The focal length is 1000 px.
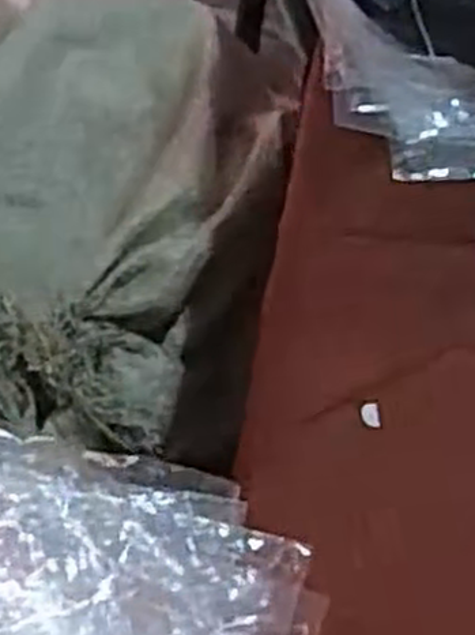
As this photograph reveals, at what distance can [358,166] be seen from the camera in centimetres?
59.6

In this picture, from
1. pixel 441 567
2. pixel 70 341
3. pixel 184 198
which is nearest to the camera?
pixel 441 567

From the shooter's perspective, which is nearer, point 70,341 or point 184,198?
point 70,341

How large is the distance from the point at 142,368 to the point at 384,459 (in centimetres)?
32.2

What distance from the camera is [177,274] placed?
790mm

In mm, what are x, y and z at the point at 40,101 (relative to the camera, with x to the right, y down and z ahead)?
(-188, -207, 956)

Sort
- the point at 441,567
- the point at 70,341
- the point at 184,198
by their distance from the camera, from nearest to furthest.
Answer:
the point at 441,567
the point at 70,341
the point at 184,198

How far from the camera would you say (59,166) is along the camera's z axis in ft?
3.111

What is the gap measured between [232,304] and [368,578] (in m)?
0.412

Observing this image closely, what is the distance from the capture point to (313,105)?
63.3 cm

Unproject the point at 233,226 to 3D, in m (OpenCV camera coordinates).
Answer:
(-0.003, -0.079, 0.862)

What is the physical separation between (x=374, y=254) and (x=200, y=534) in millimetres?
231

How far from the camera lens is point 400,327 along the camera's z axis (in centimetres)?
53.1

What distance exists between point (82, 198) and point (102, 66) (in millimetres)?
139

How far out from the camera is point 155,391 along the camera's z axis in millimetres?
776

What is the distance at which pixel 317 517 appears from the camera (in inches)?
18.63

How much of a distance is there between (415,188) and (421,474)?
0.595ft

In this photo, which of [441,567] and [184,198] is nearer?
[441,567]

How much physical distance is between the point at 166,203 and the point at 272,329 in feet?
1.081

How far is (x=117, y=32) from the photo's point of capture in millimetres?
991

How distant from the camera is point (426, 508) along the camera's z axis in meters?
0.478

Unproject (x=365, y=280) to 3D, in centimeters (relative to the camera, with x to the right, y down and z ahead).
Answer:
(7.1, -2.1, 55.1)

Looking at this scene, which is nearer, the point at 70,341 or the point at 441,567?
the point at 441,567
